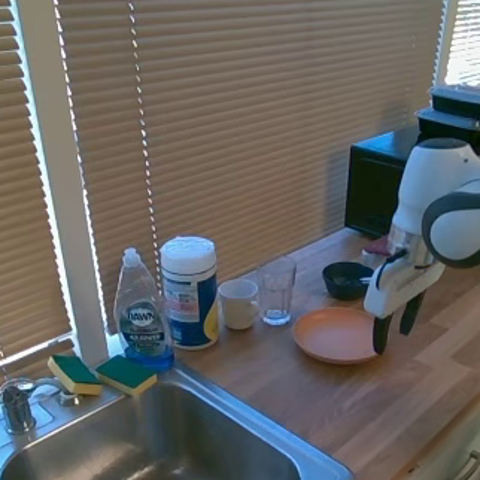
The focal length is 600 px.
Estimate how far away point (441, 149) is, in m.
0.82
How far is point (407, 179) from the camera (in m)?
0.86
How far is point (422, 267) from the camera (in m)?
0.92
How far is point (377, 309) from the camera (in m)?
0.90
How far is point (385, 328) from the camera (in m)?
0.96
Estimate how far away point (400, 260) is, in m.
0.90
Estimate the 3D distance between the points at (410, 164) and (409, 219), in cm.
7.9
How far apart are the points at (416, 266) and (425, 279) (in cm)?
6.8
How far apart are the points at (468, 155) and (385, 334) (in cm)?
30.2
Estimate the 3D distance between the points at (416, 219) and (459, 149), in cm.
11.2
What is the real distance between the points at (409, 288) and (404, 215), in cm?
12.2
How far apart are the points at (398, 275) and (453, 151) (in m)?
0.19
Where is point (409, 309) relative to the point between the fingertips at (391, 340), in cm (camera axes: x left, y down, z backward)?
-3.1, -5.4, 0.1
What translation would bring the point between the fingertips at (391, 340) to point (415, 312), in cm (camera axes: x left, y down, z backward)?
-3.9, -4.9, 0.6
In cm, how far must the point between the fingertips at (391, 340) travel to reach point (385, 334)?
7.0
